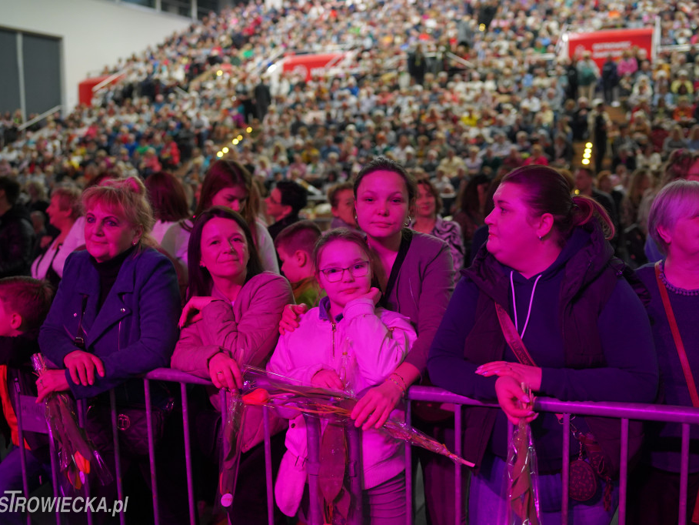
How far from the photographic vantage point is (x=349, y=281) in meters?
2.01

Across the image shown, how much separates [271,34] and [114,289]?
2821 centimetres

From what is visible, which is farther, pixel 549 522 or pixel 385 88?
pixel 385 88

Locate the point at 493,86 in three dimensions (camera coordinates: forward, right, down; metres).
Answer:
(17.99, 4.15, -5.07)

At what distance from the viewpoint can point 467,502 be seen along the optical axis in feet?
7.62

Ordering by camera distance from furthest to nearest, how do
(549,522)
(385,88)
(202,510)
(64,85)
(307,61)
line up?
(64,85) > (307,61) > (385,88) > (202,510) > (549,522)

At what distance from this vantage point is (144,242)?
253cm

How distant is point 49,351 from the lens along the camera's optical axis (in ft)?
7.74

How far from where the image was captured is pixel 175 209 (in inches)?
140

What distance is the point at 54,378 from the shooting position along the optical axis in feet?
7.40

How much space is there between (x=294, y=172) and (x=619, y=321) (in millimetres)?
12709

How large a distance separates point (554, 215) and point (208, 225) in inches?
52.0

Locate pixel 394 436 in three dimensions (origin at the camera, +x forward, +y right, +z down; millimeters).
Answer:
(1820, 130, 506)

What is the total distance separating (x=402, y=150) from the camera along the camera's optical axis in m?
15.0

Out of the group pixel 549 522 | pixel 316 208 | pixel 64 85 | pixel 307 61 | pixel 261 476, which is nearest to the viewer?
pixel 549 522

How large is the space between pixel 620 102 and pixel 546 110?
1762mm

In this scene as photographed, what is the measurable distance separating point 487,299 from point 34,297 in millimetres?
1964

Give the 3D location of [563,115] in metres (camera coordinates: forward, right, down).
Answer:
(14.22, 4.89, -3.37)

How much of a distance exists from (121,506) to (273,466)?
58cm

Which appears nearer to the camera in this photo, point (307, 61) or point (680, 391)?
point (680, 391)

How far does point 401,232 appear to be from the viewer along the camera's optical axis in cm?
223

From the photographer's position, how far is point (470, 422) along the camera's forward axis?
1.82 m

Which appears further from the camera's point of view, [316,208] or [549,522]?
[316,208]
